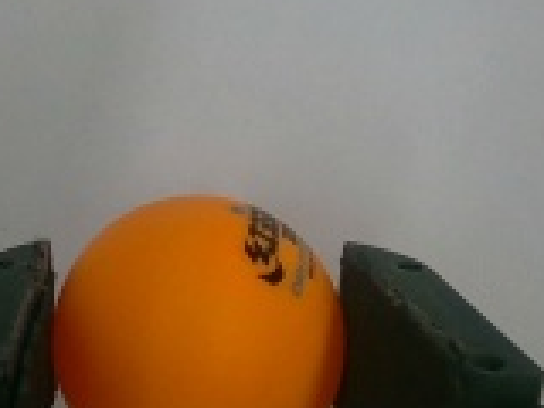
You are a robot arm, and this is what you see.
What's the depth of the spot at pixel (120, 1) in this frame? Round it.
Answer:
16 cm.
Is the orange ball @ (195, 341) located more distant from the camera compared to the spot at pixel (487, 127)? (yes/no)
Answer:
No.
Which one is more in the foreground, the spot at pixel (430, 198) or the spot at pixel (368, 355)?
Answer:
The spot at pixel (368, 355).
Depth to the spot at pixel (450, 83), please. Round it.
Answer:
15 cm.
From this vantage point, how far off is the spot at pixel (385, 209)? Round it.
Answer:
15 cm.
